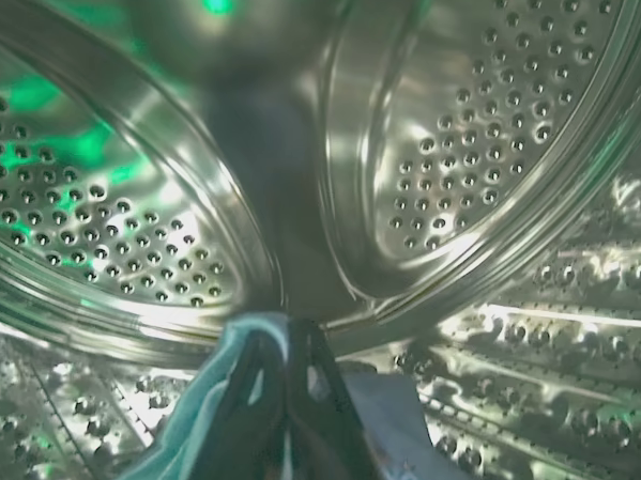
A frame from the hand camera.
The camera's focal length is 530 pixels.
Tell me whether pixel x=364, y=151 is closer to the camera than pixel x=452, y=318.
A. Yes
B. No
Answer: A
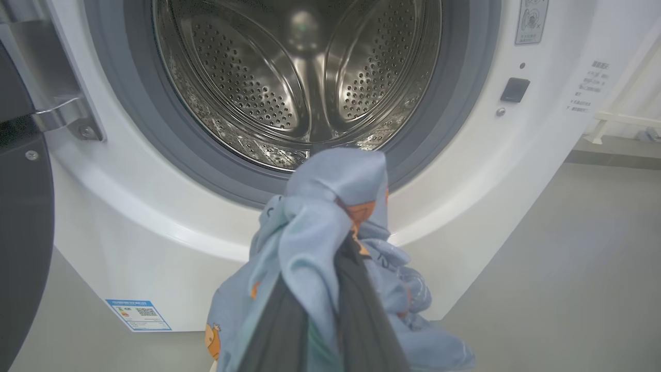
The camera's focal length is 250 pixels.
Tell me whether pixel x=156, y=125 is closer to the camera than the steel drum at x=304, y=77.
A. Yes
B. No
Answer: A
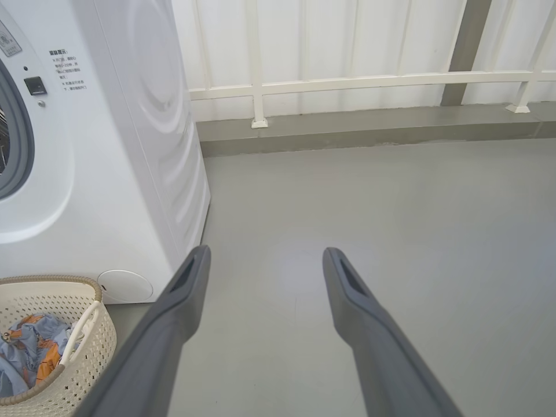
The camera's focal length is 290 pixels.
Tell me whether pixel x=326, y=209 is closer to the camera than the white railing at x=351, y=80.
A. No
B. Yes
Answer: B
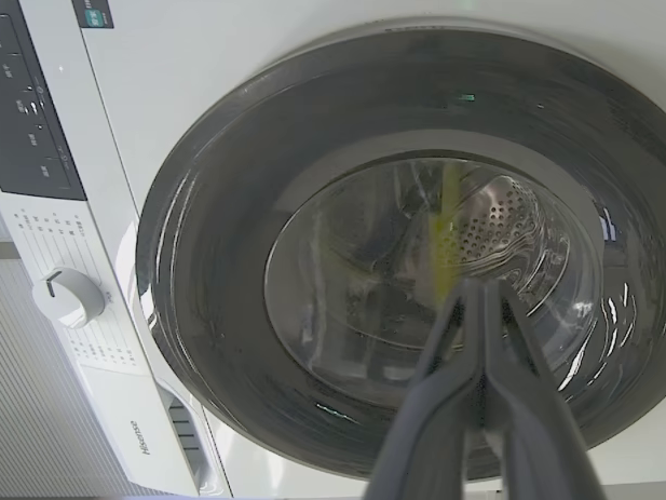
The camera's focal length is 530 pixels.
Tell me whether the control panel at x=4, y=100 is closer to the camera than pixel x=326, y=305.
A. No
B. Yes
Answer: B
